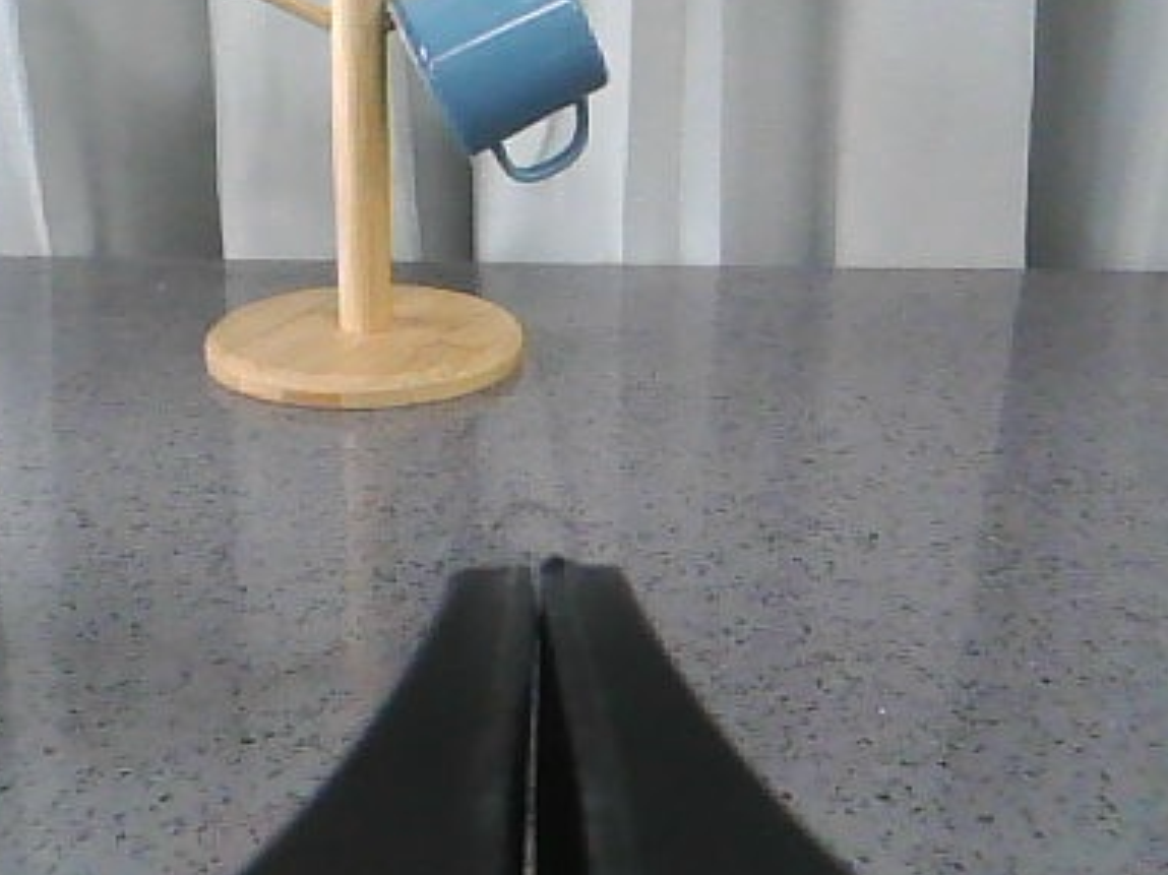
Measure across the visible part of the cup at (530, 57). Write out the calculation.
Physical span ≈ 6.5 cm
Edges: (440, 103), (590, 28)
Apparent span = √((590 − 440)² + (103 − 28)²) = 168 px
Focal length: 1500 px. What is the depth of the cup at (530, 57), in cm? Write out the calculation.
Distance = focal length × physical span ÷ apparent span = 1500 × 6.5 ÷ 168 = 58.0 cm
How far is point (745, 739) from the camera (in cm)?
36.4
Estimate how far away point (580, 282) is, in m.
0.74
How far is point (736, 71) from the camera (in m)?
0.75
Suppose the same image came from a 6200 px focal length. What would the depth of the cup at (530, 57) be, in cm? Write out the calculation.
Distance = focal length × physical span ÷ apparent span = 6200 × 6.5 ÷ 168 = 239.9 cm
